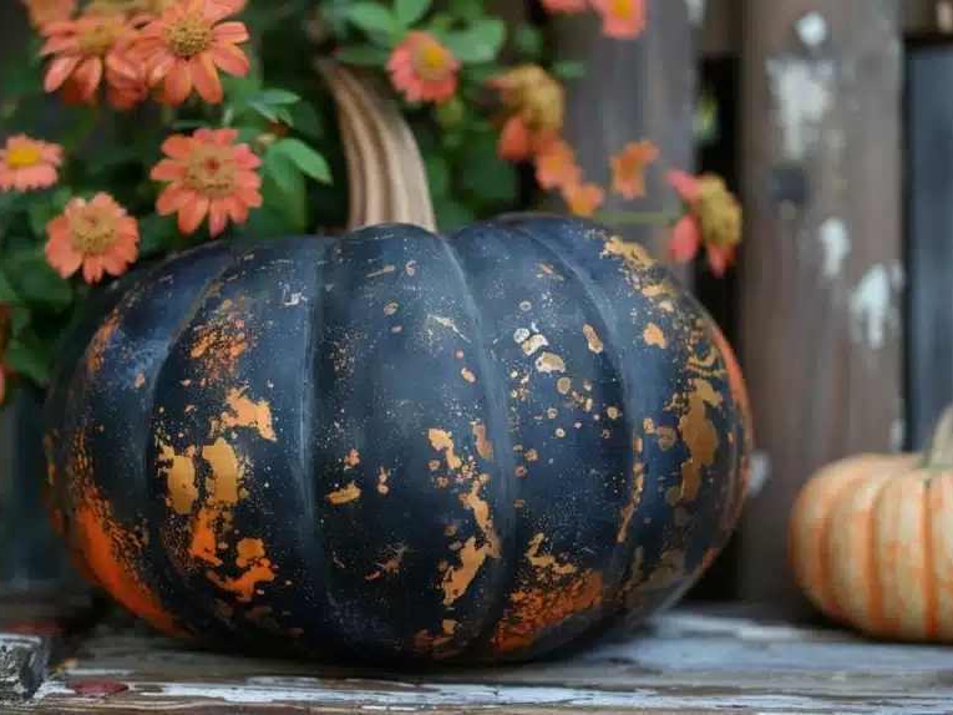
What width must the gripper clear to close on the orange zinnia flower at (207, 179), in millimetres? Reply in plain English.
A grasp on the orange zinnia flower at (207, 179) requires a jaw opening of about 48 millimeters.
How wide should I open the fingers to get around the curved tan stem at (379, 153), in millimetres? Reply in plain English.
A grasp on the curved tan stem at (379, 153) requires a jaw opening of about 36 millimeters.
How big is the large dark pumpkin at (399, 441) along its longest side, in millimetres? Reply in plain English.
In the real world, the longest dimension of the large dark pumpkin at (399, 441) is about 290 millimeters.
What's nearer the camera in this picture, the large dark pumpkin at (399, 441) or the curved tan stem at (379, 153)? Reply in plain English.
Between the large dark pumpkin at (399, 441) and the curved tan stem at (379, 153), the one that comes first in depth is the large dark pumpkin.
